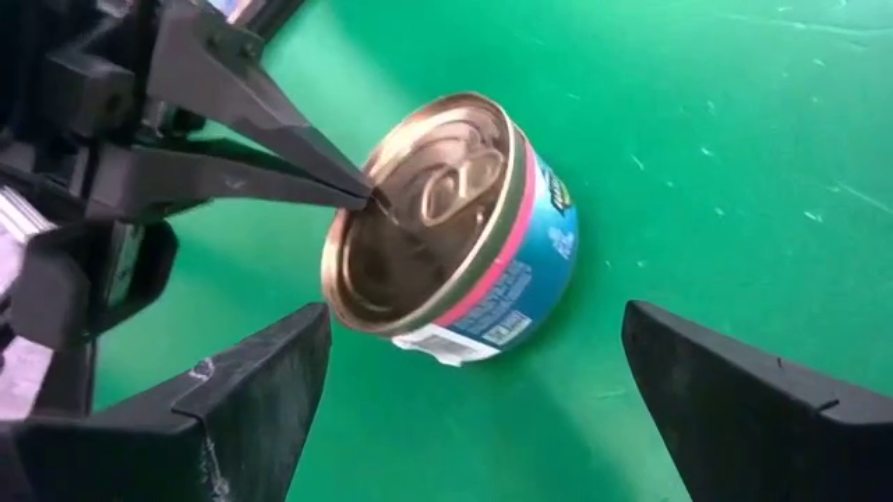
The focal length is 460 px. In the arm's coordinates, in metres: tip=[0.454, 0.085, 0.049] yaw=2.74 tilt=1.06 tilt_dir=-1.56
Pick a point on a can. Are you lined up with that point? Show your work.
Can: pixel (448, 260)
Spot straight below the gripper: (570, 376)
Error right in the image: about -0.014 m
Error up in the image: about 0.025 m
Image right, in the arm's axes = (cos(yaw), sin(yaw)) = (cos(2.74), sin(2.74)) = (-0.920, 0.391)
Image up, in the arm's axes = (-sin(yaw), cos(yaw)) = (-0.391, -0.920)
Move = error right * image right + error up * image up = -0.014 * (-0.920, 0.391) + 0.025 * (-0.391, -0.920) = (0.003, -0.028) m
Goal = tip + move = (0.454, 0.085) + (0.003, -0.028) = (0.457, 0.057) m
Length of the move = sqrt(0.003^2 + (-0.028)^2) = 0.028 m
Lined up (within 0.02 m)? 0.028 >= 0.02, so no
